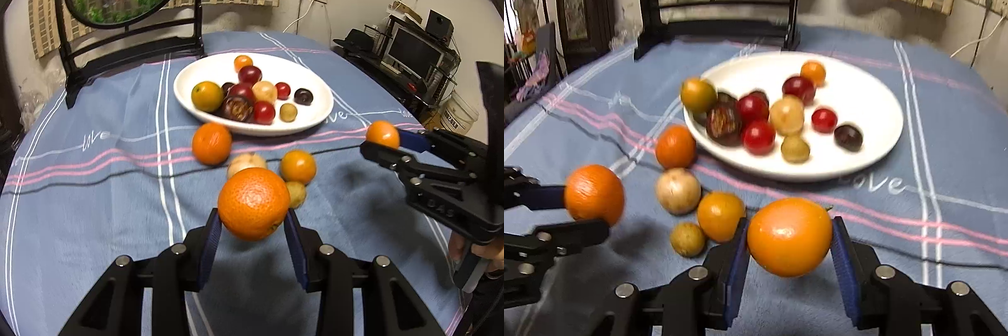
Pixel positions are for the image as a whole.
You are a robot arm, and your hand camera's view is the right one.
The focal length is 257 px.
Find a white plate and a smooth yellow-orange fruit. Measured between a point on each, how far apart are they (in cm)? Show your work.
White plate: at (875, 155), depth ≈ 22.5 cm
Smooth yellow-orange fruit: at (790, 236), depth ≈ 9.8 cm
Gap across the image ≈ 8.4 cm
Depth gap = 22.5 - 9.8 = 12.7 cm
Total distance = sqrt(gap across the image^2 + depth gap^2) = sqrt(8.4^2 + 12.7^2) = 15.2 cm
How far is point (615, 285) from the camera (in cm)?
14.6
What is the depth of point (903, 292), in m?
0.065
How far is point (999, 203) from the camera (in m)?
0.207
